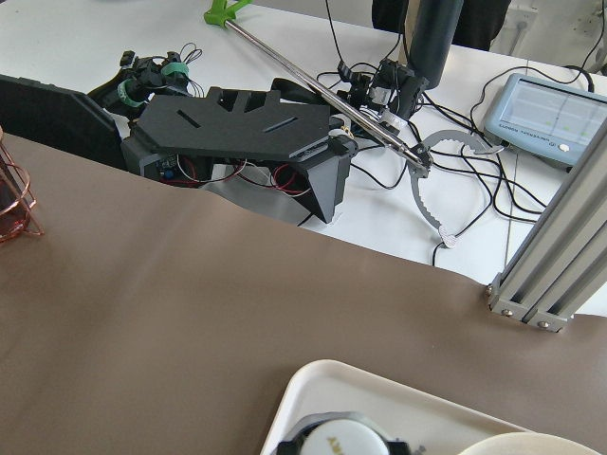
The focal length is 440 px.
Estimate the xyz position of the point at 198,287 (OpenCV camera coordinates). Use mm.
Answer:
(-103, 60, 428)

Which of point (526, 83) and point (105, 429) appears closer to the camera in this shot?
point (105, 429)

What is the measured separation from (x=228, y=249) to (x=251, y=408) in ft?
0.538

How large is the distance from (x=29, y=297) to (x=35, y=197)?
13.7 centimetres

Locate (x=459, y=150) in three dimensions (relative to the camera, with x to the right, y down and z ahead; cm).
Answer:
(25.9, -12.7, 73.5)

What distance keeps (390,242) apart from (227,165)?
272mm

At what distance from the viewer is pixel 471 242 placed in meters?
0.610

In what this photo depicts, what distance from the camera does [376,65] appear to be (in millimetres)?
901

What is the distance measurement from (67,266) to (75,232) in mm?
44

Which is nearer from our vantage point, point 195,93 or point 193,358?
point 193,358

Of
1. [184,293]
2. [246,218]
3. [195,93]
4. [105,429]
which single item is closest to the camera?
[105,429]

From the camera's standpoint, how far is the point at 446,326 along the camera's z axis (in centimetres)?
40.7

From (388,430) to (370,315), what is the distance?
0.103 m

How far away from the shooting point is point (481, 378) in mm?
376

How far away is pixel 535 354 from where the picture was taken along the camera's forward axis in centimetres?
39.1

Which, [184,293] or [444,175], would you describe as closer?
[184,293]

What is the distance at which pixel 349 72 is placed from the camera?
72.5cm

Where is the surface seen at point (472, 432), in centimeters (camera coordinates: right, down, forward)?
(13.3, 16.3, 34.5)

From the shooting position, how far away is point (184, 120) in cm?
55.9

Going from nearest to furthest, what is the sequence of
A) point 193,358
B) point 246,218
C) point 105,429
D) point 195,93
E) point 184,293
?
point 105,429, point 193,358, point 184,293, point 246,218, point 195,93

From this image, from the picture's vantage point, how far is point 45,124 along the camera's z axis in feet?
1.983

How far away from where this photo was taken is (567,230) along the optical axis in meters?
0.325

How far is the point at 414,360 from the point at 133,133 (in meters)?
0.472
